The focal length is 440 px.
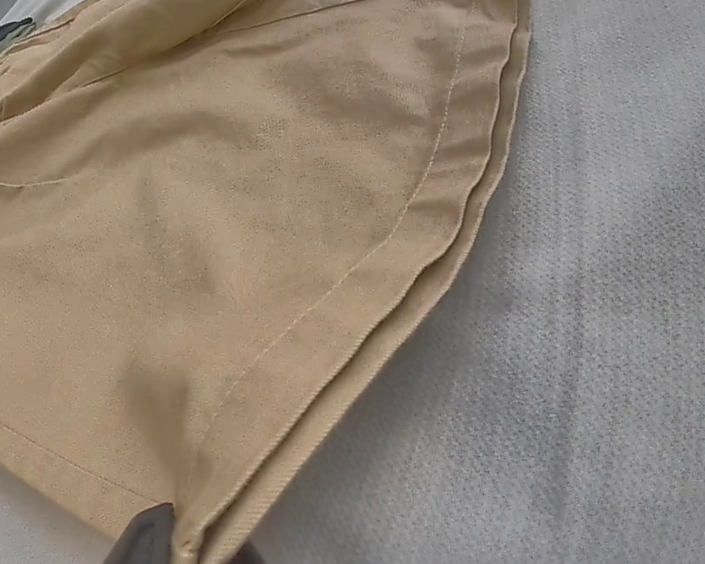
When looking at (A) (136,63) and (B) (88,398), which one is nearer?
(B) (88,398)

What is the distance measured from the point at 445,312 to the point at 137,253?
120 mm

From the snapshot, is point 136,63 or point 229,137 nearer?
point 229,137

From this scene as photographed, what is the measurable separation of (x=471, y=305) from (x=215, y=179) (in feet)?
0.35

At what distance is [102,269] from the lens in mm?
168

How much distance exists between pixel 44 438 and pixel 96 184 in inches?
5.26

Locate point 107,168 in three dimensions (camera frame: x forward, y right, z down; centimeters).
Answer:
(20.5, -12.4, -6.1)

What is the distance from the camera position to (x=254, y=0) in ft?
0.76

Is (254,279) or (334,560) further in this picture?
(254,279)

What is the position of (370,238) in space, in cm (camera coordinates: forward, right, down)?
(13.8, 0.5, -1.3)

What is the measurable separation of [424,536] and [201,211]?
0.432 feet

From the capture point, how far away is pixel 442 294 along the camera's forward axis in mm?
121

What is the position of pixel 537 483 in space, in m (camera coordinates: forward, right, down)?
(0.101, 0.045, 0.044)

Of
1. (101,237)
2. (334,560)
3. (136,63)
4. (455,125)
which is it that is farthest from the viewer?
(136,63)

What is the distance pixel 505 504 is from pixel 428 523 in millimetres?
18

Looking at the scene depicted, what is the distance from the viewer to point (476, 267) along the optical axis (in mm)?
129

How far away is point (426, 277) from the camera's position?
0.12 meters

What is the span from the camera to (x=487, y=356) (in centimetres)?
11.8

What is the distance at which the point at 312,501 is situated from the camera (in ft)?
0.37

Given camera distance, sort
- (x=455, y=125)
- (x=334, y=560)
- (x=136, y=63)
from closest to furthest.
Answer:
(x=334, y=560) < (x=455, y=125) < (x=136, y=63)

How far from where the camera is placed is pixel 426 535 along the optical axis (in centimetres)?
10.2

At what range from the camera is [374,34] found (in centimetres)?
18.1

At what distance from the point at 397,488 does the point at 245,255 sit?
0.09 m
